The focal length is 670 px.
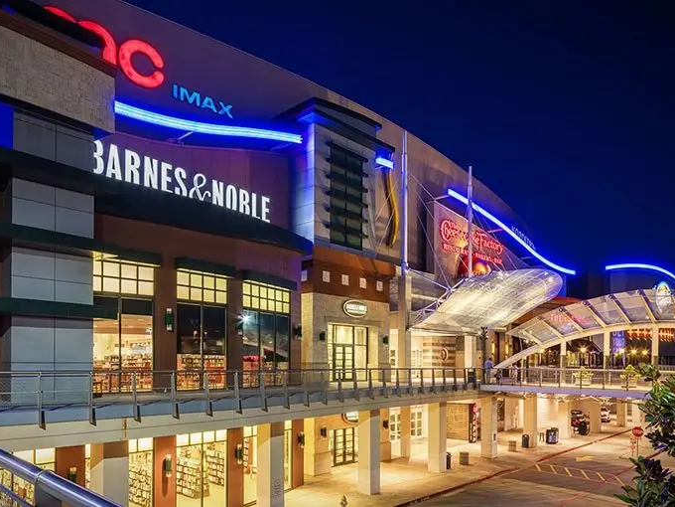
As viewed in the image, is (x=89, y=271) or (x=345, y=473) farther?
(x=345, y=473)

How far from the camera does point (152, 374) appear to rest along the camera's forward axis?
2125cm

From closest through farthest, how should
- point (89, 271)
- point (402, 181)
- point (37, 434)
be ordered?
point (37, 434) → point (89, 271) → point (402, 181)

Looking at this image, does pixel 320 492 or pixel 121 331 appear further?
pixel 320 492

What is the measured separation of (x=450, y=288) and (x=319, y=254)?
1411cm

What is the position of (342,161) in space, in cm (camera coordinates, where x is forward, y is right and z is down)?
(3775, 31, -520)

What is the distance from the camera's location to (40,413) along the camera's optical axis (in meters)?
15.8

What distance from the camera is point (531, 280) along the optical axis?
4100 centimetres

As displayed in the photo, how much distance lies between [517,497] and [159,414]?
1756 cm

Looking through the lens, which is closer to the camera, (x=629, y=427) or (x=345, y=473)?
(x=345, y=473)

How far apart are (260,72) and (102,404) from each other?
23.3 meters

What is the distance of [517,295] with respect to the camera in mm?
43778

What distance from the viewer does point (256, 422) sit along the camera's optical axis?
22211 mm

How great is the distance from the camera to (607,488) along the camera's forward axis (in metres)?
30.9

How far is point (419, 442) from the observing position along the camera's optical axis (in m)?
44.1

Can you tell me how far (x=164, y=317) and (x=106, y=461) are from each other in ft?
24.9

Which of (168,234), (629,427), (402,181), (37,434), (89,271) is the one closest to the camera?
(37,434)

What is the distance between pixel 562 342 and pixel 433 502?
2103 centimetres

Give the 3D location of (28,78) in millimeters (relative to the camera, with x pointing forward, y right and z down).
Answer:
(18917, -8744, -4956)

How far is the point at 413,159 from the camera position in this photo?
4736 centimetres

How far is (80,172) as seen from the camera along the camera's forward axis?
1970 cm

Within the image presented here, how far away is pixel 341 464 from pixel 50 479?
1332 inches

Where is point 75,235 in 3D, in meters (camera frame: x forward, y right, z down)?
(20.00, -7.83, -0.55)
